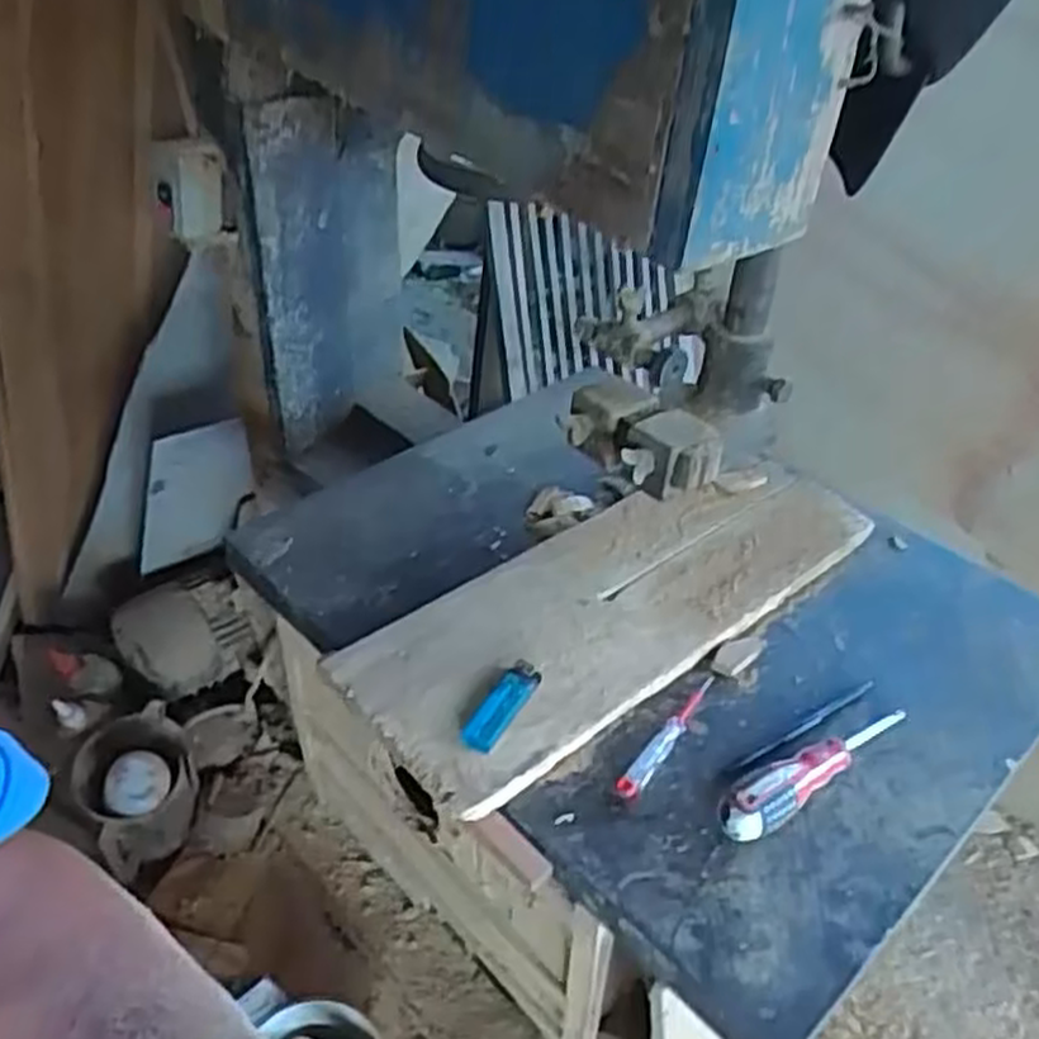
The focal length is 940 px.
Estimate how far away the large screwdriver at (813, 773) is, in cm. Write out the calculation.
Opposite edges: (744, 842), (895, 711)
Physical span across the view: about 13.4 cm
Apparent span = sqrt((895 - 744)^2 + (842 - 711)^2) = 200 px
Distance = focal length * physical span / apparent span = 940 * 13.4 / 200 = 63.0 cm
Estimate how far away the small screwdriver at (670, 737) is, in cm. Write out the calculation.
Opposite edges: (714, 679), (617, 796)
Physical span across the view: about 10.7 cm
Apparent span = sqrt((714 - 617)^2 + (796 - 679)^2) = 152 px
Distance = focal length * physical span / apparent span = 940 * 10.7 / 152 = 66.2 cm
